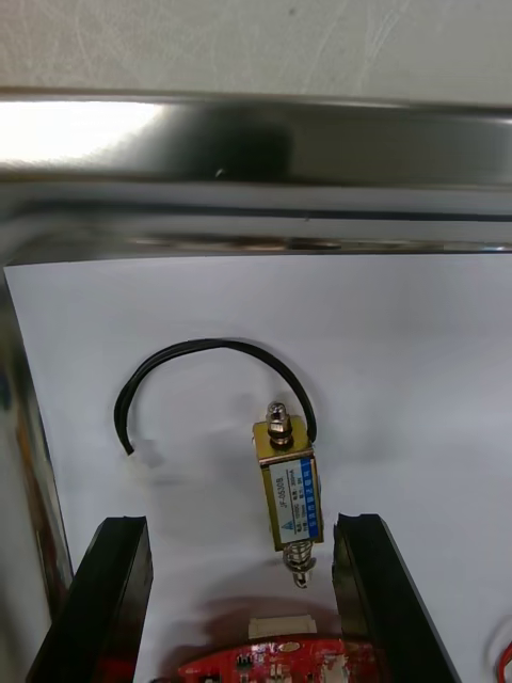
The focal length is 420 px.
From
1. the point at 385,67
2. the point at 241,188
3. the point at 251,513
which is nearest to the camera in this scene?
the point at 241,188

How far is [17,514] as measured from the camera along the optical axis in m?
0.104

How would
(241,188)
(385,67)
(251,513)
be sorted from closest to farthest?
1. (241,188)
2. (385,67)
3. (251,513)

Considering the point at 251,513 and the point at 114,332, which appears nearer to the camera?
the point at 114,332

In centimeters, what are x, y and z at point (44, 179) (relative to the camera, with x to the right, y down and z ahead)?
(-3.0, -2.2, 6.1)

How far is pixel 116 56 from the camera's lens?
3.17 inches

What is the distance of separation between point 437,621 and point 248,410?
0.112 meters

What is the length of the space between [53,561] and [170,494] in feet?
0.129

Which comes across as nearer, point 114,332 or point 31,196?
point 31,196

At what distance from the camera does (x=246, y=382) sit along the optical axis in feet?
0.346

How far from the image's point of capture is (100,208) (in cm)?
7.2

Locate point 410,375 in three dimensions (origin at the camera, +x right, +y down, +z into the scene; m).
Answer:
(0.043, 0.011, 0.109)

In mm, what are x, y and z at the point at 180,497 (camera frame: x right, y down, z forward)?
(-18, 47, 117)

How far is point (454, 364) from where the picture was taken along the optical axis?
0.356 feet

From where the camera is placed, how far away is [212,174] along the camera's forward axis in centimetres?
6.1

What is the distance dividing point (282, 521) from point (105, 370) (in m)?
0.057

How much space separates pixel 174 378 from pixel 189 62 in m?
0.068

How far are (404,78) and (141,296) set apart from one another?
0.072 meters

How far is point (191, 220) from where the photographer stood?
0.260ft

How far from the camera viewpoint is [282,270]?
9.6cm

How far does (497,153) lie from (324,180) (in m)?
0.026

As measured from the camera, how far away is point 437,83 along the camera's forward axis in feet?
0.283

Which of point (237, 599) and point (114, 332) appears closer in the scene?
point (114, 332)
